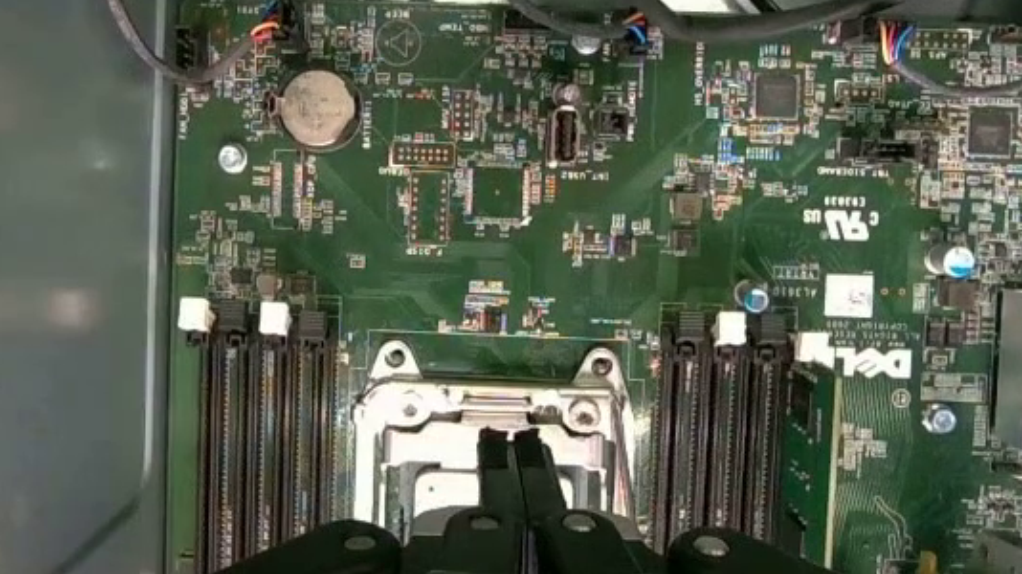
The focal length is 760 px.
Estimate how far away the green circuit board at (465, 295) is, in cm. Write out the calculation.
Physical span ≈ 22.7 cm
Endpoints: (175, 292), (996, 301)
Apparent span = √((996 - 175)² + (301 - 292)²) = 821 px
Depth = focal length · physical span / apparent span = 760 · 22.7 / 821 = 21.0 cm
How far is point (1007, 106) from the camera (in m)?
0.205
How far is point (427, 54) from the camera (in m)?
0.207
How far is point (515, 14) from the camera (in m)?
0.206
